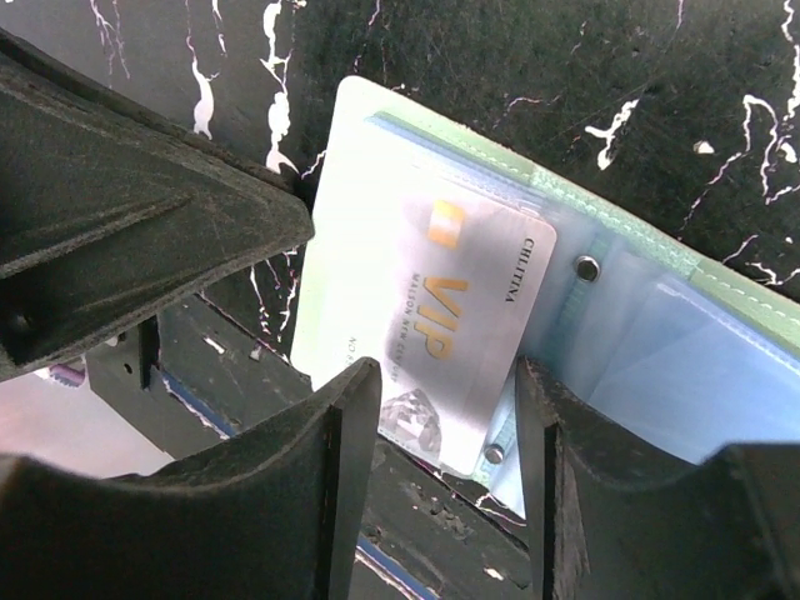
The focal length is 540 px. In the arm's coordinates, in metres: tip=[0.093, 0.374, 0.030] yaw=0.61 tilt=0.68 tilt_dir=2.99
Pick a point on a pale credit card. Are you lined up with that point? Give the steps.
Pale credit card: at (430, 256)
Where the gripper would land, going straight down: (450, 364)
Error right in the picture ≈ -0.006 m
Error up in the picture ≈ 0.031 m
Picture right, in the arm's axes = (cos(yaw), sin(yaw)) = (cos(0.61), sin(0.61)) = (0.820, 0.573)
Picture up, in the arm's axes = (-sin(yaw), cos(yaw)) = (-0.573, 0.820)
Move = error right * picture right + error up * picture up = -0.006 * (0.820, 0.573) + 0.031 * (-0.573, 0.820) = (-0.023, 0.022) m
Goal = tip + move = (0.093, 0.374) + (-0.023, 0.022) = (0.070, 0.396) m
Distance to move = sqrt((-0.023)^2 + 0.022^2) = 0.032 m
Lined up (within 0.02 m)? 0.032 >= 0.02, so no
